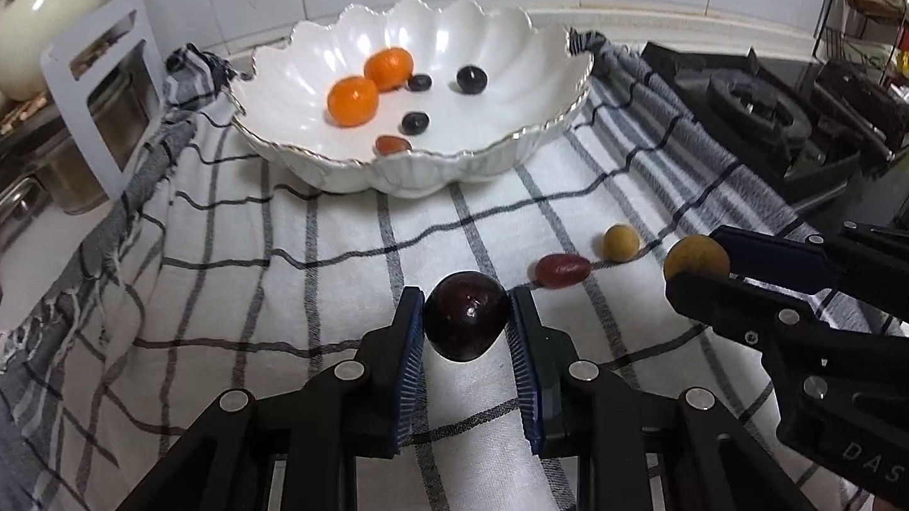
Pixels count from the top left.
What gripper opening do I need for the dark purple plum near column 466, row 324 (millimetres)? Number only.
=> 25
Compare the dark purple plum near column 466, row 324 with the white scalloped bowl near column 501, row 155: which one is closer to the camera?
=> dark purple plum
I'm trying to figure out if the red oblong fruit near column 561, row 270 or the gas stove near column 761, row 114 is closer to the camera. Which?
=> red oblong fruit
what depth is the small tan fruit near column 620, row 244 at
Measure in millimetres. Number only.
=> 218
